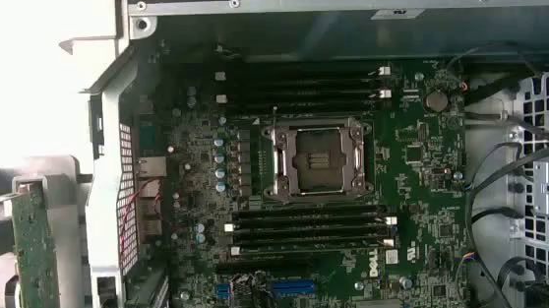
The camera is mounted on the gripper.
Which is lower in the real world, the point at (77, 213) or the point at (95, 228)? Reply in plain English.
The one that's lower is the point at (77, 213).

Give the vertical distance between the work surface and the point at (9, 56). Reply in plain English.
The point at (9, 56) is 0.0 inches above the work surface.

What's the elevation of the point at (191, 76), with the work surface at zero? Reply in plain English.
Relative to the work surface, the height of the point at (191, 76) is 0.7 inches.

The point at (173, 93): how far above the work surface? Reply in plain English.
Measured up from the work surface, the point at (173, 93) is at 0.6 inches.

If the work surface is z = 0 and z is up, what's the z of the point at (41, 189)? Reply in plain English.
Measured up from the work surface, the point at (41, 189) is at 1.4 inches.

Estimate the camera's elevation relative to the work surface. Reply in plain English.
The lens's height over the work surface is 14.5 inches.

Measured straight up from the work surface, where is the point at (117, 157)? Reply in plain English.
Relative to the work surface, the height of the point at (117, 157) is 5.8 inches.

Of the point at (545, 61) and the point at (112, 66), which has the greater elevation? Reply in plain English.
Of the point at (545, 61) and the point at (112, 66), the point at (112, 66) is higher.

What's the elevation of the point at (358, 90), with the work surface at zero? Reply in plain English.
Relative to the work surface, the height of the point at (358, 90) is 0.6 inches.

